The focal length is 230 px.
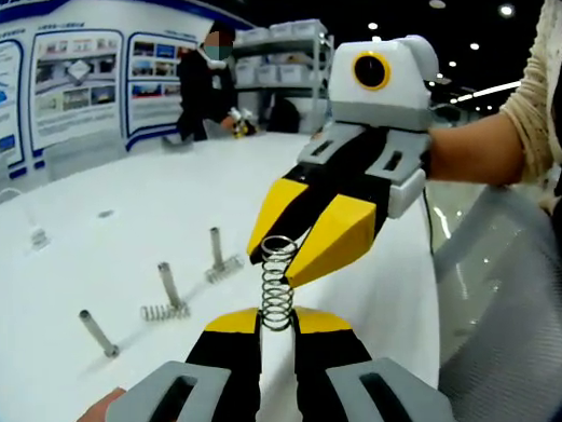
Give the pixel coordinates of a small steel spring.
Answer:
(276,284)

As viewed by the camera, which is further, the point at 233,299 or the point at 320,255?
the point at 233,299

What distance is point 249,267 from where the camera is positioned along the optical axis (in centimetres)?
29.1

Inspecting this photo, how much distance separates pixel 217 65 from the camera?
1375mm

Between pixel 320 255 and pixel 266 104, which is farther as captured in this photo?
pixel 266 104

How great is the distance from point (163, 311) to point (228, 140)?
126.7 cm

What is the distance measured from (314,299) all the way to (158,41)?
2.69 meters

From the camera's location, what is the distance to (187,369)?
0.05 meters

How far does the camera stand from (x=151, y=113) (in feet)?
6.42

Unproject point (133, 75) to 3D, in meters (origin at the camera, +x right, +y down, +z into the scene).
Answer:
(-1.431, -1.314, 1.590)

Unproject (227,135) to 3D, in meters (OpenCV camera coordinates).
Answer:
(-0.365, -0.513, 1.468)

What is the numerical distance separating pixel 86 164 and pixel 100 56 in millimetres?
1431

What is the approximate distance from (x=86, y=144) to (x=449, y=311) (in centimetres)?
129.9

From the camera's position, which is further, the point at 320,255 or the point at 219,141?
the point at 219,141

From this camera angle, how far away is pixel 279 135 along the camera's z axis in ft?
5.47

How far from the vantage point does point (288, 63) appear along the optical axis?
11.503 feet

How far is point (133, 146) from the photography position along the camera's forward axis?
6.190 feet

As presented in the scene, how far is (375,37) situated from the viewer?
339.2 centimetres
